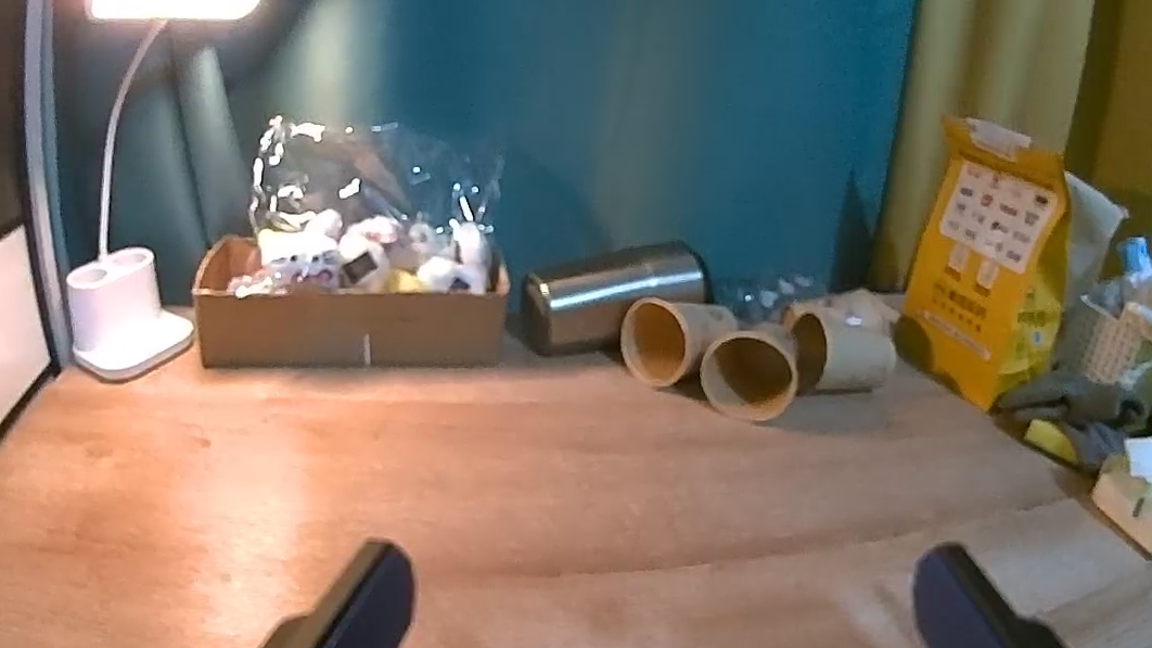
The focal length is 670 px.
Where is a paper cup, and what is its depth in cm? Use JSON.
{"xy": [664, 339], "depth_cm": 55.6}
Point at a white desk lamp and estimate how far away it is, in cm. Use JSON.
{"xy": [122, 333], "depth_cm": 41.3}
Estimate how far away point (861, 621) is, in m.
0.34
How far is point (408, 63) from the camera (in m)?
0.49
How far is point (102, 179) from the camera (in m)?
0.39
